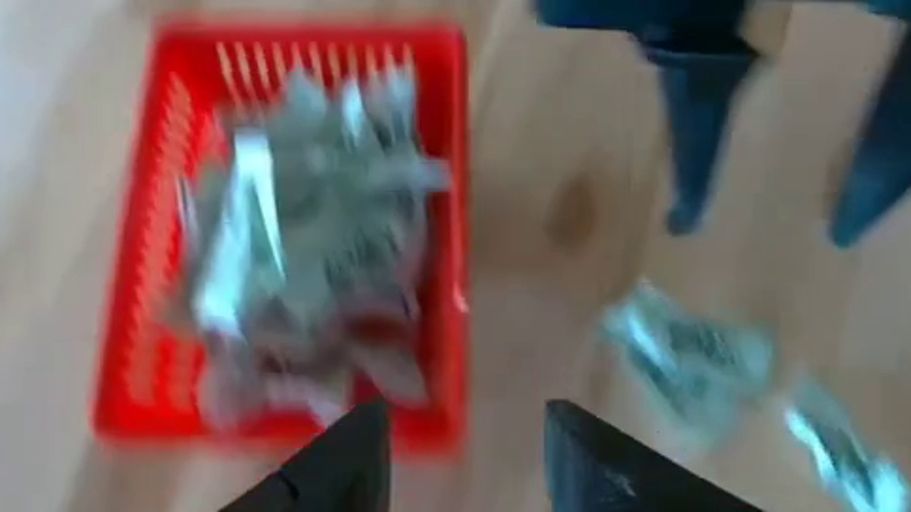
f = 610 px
In the wrist camera's image, what's the vertical gap between the red basket near (221, 66) and the gripper's pointing direction? [cm]
Answer: up 6.9
Give the lateral move that would center the gripper on the red basket near (221, 66). [cm]
Answer: left 8.8
How far in the gripper's pointing direction does the red basket near (221, 66) lie beyond the fingertips? [cm]
Answer: 15.6
